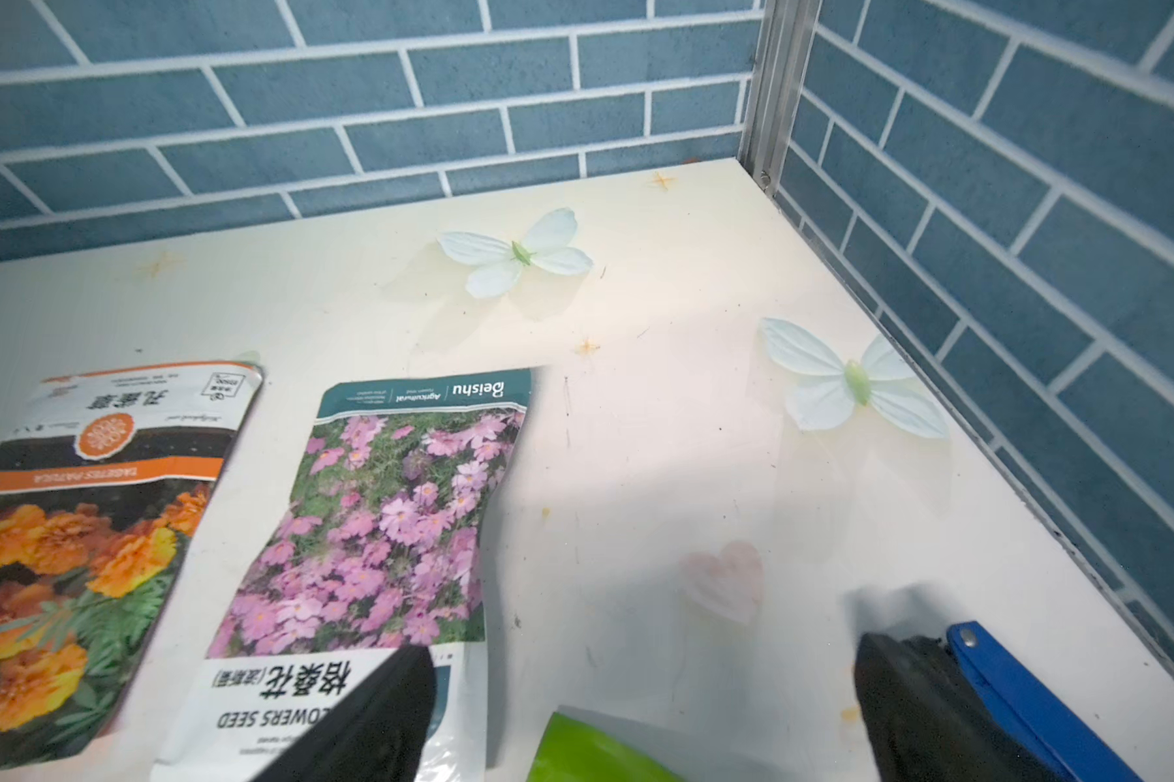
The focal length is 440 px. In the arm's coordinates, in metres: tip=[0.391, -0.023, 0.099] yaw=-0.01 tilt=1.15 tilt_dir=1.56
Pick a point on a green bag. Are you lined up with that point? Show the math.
Green bag: at (596, 752)
Spot straight below the gripper: (634, 712)
Offset right in the image ≈ -0.013 m
Offset up in the image ≈ -0.012 m
Image right, in the arm's axes = (cos(yaw), sin(yaw)) = (cos(-0.01), sin(-0.01)) = (1.000, -0.010)
Image up, in the arm's axes = (-sin(yaw), cos(yaw)) = (0.010, 1.000)
Move = offset right × image right + offset up × image up = -0.013 × (1.000, -0.010) + (-0.012) × (0.010, 1.000) = (-0.013, -0.012) m
New position = tip + move = (0.391, -0.023) + (-0.013, -0.012) = (0.378, -0.035) m
Length of the move = √((-0.013)² + (-0.012)²) = 0.018 m
Lined up (within 0.02 m)? 0.018 < 0.02, so yes
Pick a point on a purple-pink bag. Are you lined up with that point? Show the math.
Purple-pink bag: at (380, 528)
Spot straight below the gripper: (634, 712)
Offset right in the image ≈ -0.113 m
Offset up in the image ≈ 0.061 m
Image right, in the arm's axes = (cos(yaw), sin(yaw)) = (cos(-0.01), sin(-0.01)) = (1.000, -0.010)
Image up, in the arm's axes = (-sin(yaw), cos(yaw)) = (0.010, 1.000)
Move = offset right × image right + offset up × image up = -0.113 × (1.000, -0.010) + 0.061 × (0.010, 1.000) = (-0.112, 0.062) m
New position = tip + move = (0.391, -0.023) + (-0.112, 0.062) = (0.279, 0.039) m
Length of the move = √((-0.112)² + 0.062²) = 0.128 m
Lined up (within 0.02 m)? 0.128 ≥ 0.02, so no
